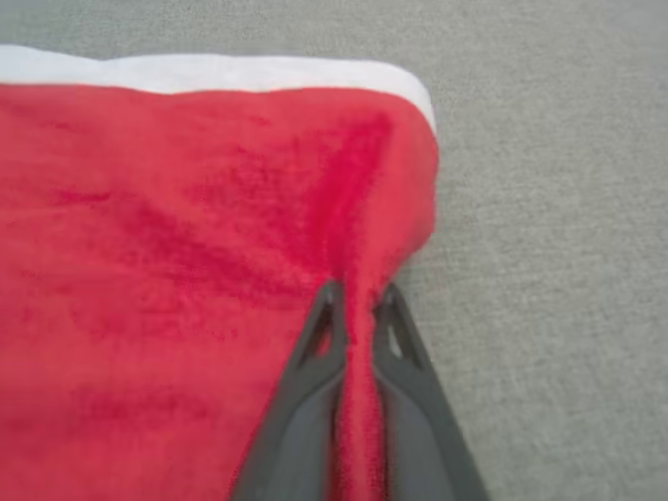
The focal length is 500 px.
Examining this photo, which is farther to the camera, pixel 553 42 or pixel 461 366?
pixel 553 42

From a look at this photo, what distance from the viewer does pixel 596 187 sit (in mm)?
163

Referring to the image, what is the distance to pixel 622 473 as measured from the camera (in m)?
0.11

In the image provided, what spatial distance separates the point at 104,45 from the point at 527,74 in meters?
0.17

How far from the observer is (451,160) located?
0.561 ft

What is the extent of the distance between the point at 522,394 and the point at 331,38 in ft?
0.54

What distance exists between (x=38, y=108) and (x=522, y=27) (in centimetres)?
20.4

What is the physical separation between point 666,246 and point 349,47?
0.472 feet

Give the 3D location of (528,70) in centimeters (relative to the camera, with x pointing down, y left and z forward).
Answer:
(-7.6, -8.2, 20.4)

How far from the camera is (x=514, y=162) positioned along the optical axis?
0.17 meters

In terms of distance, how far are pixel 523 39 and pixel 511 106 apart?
52 millimetres

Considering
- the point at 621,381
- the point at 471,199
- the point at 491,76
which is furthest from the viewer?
the point at 491,76

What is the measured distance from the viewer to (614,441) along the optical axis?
113mm

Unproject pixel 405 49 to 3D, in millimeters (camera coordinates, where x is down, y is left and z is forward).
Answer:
(-86, -30, 211)

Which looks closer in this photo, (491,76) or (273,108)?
(273,108)

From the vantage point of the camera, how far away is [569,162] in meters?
0.17

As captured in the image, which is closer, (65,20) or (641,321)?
(641,321)

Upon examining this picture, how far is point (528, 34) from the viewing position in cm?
22.2

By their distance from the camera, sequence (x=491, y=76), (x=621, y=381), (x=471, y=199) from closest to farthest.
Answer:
(x=621, y=381), (x=471, y=199), (x=491, y=76)

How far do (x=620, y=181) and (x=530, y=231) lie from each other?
0.142 ft

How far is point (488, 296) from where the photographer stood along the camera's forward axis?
0.14 meters

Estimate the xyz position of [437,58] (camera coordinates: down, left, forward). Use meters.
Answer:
(-0.081, -0.044, 0.207)

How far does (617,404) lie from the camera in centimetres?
11.8
